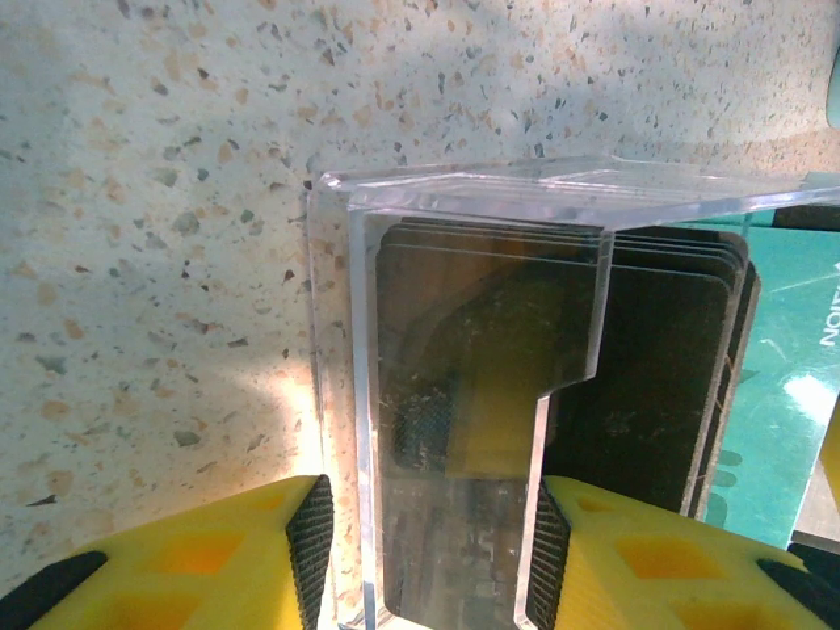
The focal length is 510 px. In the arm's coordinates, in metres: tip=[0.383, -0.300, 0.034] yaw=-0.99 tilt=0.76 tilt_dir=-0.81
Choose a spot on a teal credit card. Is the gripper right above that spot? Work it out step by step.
Teal credit card: at (785, 394)
Going straight down, the gripper lands at: (426, 502)
Offset right in the image ≈ 0.063 m
Offset up in the image ≈ 0.015 m
Image right, in the arm's axes = (cos(yaw), sin(yaw)) = (cos(-0.99), sin(-0.99)) = (0.549, -0.836)
Image up, in the arm's axes = (-sin(yaw), cos(yaw)) = (0.836, 0.549)
Move = offset right × image right + offset up × image up = 0.063 × (0.549, -0.836) + 0.015 × (0.836, 0.549) = (0.047, -0.044) m
Target = tip + move = (0.383, -0.300) + (0.047, -0.044) = (0.430, -0.344) m
Distance to move = √(0.047² + (-0.044)²) = 0.064 m
Lined up (within 0.02 m)? 0.064 ≥ 0.02, so no
